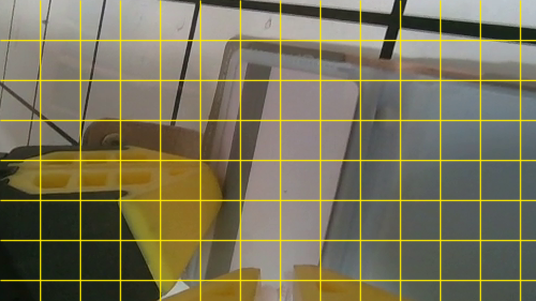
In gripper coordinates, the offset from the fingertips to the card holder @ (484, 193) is forty-six millimetres right, eighteen millimetres up and eleven millimetres forward.
